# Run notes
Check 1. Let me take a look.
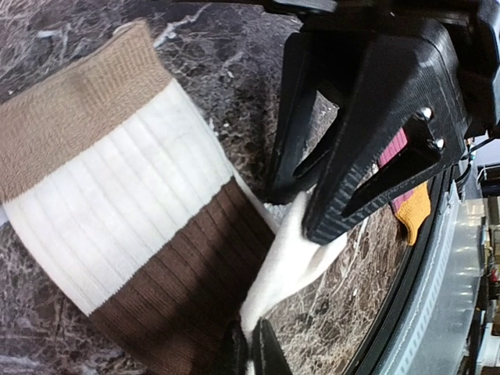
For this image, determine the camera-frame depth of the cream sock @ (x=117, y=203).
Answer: ~8.7 centimetres.
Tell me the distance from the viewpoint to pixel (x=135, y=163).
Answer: ~9.3 centimetres.
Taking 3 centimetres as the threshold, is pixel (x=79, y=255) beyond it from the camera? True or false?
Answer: True.
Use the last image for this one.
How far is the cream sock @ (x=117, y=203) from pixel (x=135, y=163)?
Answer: ~1.6 centimetres.
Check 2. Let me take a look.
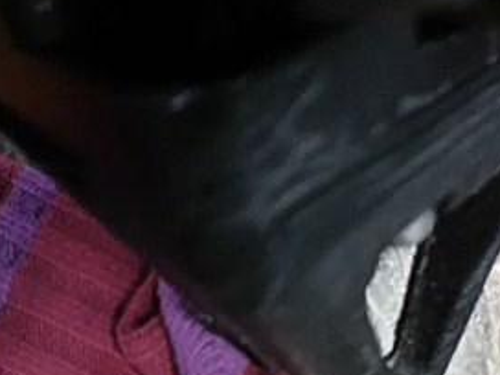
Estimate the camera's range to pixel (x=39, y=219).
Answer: ~13.0 centimetres.
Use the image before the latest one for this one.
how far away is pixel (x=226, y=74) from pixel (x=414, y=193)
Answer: ~20.4 centimetres.
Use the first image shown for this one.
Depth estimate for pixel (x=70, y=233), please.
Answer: ~7.6 centimetres.
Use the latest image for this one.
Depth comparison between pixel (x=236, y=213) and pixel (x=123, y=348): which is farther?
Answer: Pixel (x=123, y=348).
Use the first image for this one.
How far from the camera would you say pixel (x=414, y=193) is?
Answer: ~21.9 centimetres.
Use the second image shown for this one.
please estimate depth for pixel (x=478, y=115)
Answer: ~5.3 centimetres.
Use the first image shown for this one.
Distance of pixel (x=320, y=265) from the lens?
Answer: ~10.1 centimetres.
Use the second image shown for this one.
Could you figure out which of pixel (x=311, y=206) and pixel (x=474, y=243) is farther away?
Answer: Pixel (x=474, y=243).
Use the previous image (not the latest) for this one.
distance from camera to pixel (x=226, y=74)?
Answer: ~12.6 centimetres.
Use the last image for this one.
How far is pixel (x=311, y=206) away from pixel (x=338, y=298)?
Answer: ~1.5 centimetres.
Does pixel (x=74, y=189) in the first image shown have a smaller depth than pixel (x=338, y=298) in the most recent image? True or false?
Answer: False.
